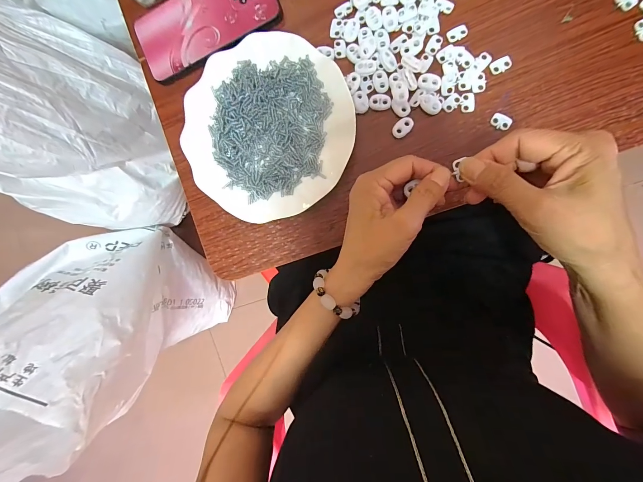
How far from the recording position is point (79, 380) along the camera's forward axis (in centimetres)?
41.8

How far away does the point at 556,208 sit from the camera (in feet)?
0.589

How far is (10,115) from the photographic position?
0.403 meters

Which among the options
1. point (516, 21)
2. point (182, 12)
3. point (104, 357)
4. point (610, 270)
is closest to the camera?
point (610, 270)

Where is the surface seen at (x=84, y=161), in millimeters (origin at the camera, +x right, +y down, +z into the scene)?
(-417, -140, 494)

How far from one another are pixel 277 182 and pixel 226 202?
6.1 centimetres

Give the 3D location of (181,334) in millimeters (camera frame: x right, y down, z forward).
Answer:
(-375, 251, 753)

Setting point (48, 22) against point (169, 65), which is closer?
point (169, 65)

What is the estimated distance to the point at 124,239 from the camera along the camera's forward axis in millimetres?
678

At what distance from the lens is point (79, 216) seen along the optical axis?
2.064 ft

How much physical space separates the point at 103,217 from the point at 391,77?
2.239 ft

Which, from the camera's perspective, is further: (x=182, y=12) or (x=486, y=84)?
(x=182, y=12)

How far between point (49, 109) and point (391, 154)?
20.83 inches

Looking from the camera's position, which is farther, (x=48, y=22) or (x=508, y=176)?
(x=48, y=22)

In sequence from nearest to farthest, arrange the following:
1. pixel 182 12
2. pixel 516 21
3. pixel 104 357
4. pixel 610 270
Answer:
pixel 610 270 → pixel 516 21 → pixel 182 12 → pixel 104 357

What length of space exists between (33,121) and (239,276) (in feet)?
1.349

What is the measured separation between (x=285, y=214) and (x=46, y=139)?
438 mm

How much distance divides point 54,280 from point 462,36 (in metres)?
0.793

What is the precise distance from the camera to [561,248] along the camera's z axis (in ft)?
0.621

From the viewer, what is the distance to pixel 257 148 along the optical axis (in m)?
0.316

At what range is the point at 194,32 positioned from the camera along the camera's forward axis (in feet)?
1.035

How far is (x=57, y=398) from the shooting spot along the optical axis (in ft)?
1.283

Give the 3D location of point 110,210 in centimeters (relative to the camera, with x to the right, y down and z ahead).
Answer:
(-47.9, -6.9, 63.8)
